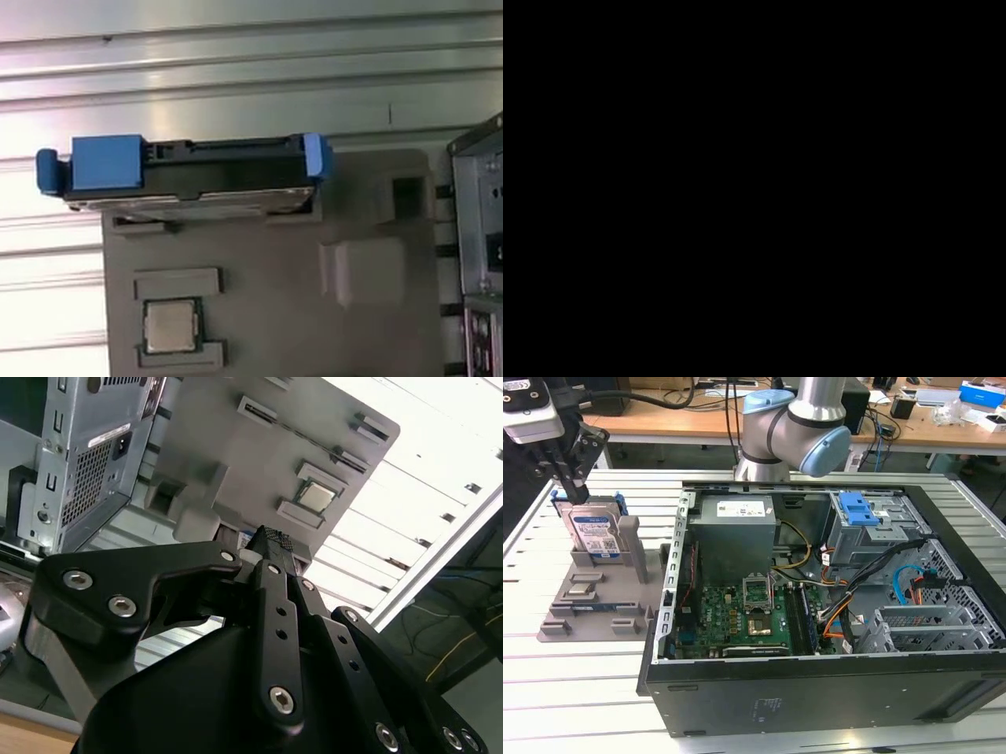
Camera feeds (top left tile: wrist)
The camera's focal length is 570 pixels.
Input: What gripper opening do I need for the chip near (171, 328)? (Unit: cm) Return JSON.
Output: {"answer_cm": 3.6}
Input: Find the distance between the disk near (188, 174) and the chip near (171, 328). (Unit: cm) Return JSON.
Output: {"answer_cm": 16.1}
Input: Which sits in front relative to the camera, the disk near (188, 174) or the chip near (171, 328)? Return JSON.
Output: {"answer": "disk"}
